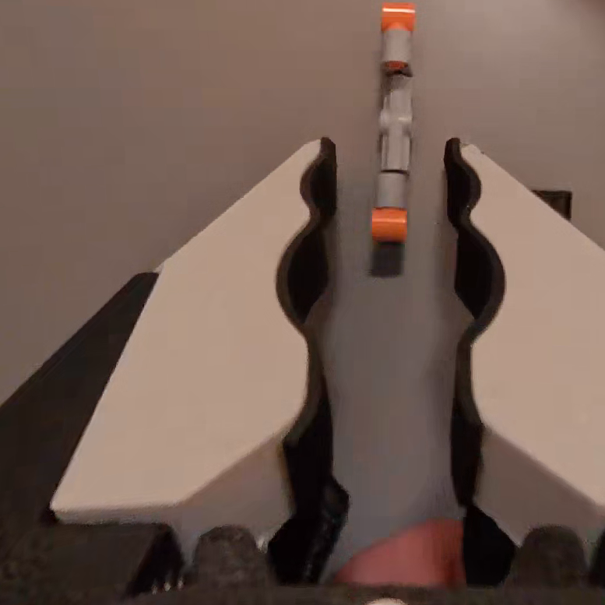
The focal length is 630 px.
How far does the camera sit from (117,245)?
0.172m

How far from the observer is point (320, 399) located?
79 mm

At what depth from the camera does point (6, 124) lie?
178 mm

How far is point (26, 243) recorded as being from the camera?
0.178 meters

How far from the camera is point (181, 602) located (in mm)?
58

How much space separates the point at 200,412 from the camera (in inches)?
3.06

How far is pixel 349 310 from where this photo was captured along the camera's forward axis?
6.27 inches

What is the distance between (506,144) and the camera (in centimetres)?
14.8

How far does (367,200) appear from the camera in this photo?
157 mm
